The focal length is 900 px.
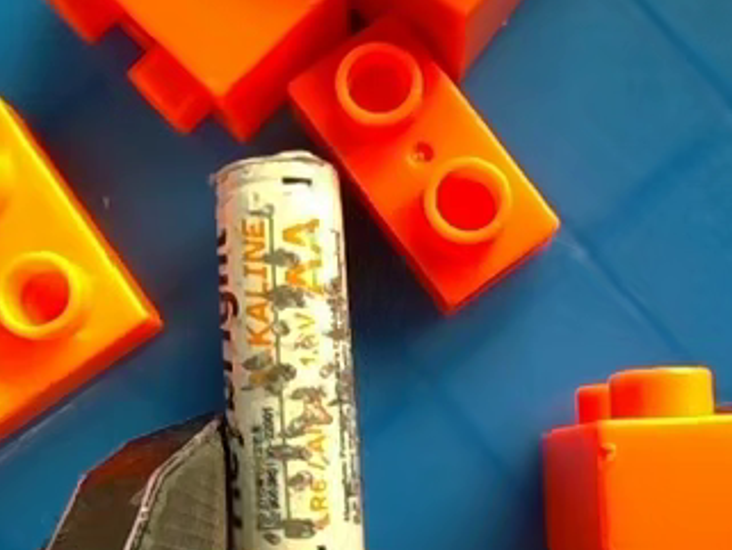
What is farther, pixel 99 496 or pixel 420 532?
pixel 420 532

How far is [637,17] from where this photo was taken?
0.11 meters

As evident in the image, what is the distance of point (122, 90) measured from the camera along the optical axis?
11.2 cm

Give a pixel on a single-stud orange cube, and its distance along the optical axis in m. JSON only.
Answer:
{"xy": [673, 528], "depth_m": 0.076}

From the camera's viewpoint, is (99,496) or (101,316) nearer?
(99,496)

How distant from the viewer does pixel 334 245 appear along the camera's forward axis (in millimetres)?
98

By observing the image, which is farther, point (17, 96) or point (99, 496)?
point (17, 96)

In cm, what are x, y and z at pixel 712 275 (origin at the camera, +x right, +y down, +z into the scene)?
(4.2, 0.0, 10.8)

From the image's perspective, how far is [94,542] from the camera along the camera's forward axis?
0.07m

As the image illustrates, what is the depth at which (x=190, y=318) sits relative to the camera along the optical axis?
108 mm

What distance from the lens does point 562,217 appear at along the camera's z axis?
11.0cm

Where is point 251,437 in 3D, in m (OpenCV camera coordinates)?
(-0.012, 0.017, 0.094)

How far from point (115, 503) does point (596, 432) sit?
0.136ft

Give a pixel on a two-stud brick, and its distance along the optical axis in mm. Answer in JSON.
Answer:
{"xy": [425, 179], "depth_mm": 98}

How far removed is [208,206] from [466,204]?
0.103 feet

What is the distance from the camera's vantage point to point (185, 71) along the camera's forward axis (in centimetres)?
9.9

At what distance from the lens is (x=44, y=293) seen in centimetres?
9.9

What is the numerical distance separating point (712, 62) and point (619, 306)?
0.03 meters

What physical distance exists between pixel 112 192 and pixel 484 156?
4.4 cm
